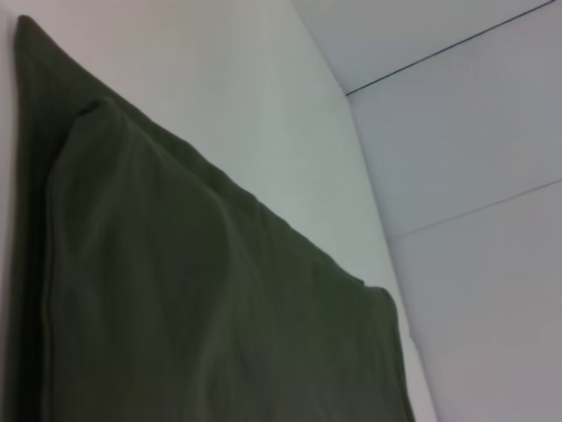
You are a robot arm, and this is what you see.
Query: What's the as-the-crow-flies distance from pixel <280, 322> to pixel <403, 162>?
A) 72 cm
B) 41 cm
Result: A
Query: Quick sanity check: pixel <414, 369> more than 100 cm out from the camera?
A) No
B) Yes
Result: A
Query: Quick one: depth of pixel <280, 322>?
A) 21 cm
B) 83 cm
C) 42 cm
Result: C
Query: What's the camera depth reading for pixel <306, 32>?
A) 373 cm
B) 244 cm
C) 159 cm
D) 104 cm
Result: D
